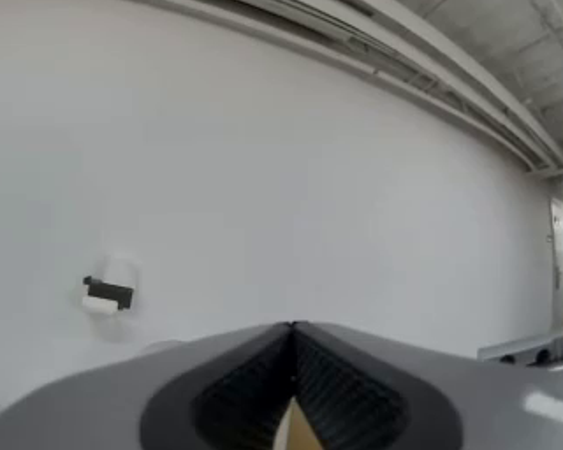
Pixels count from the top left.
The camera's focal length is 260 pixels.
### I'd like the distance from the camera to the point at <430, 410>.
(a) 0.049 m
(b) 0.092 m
a

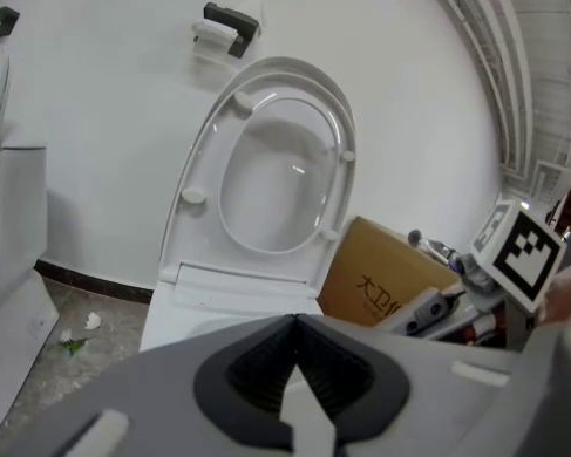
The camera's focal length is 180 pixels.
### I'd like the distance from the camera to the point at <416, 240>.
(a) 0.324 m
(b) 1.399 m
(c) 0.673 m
c

